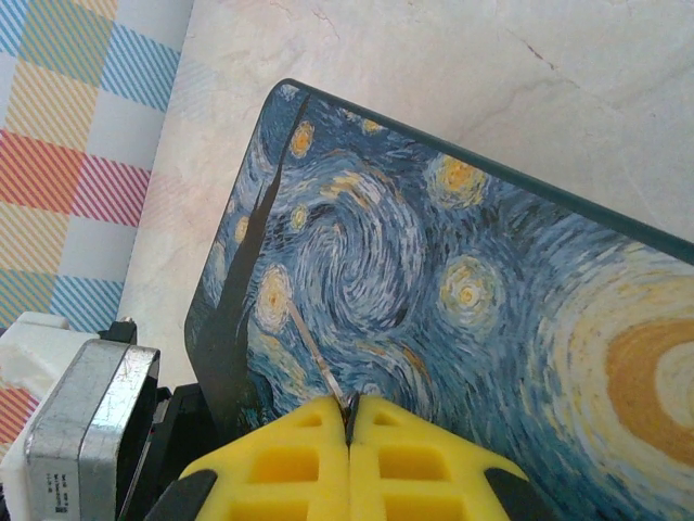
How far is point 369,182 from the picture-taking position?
0.380 feet

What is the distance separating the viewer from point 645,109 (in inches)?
5.27

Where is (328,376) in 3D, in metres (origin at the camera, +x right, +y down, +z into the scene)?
(-0.004, 0.031, 0.117)

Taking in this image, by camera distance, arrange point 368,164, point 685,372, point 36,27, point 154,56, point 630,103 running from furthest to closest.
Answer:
1. point 154,56
2. point 36,27
3. point 630,103
4. point 368,164
5. point 685,372

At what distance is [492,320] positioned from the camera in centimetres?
8.5

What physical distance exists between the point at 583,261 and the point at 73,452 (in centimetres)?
13.4

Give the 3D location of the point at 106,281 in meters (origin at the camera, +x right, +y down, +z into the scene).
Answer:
(-0.351, 0.029, 0.632)

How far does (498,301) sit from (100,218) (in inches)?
25.40

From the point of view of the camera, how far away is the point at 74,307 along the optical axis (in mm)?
615

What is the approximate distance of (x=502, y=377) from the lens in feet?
0.27

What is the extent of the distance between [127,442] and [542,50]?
201 mm

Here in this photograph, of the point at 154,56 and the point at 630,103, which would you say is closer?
the point at 630,103

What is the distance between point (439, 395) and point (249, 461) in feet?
0.14

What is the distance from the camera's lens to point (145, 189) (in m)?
0.63

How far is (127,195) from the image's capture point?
2.022ft

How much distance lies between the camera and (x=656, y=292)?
0.217 ft

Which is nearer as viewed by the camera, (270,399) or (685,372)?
(685,372)
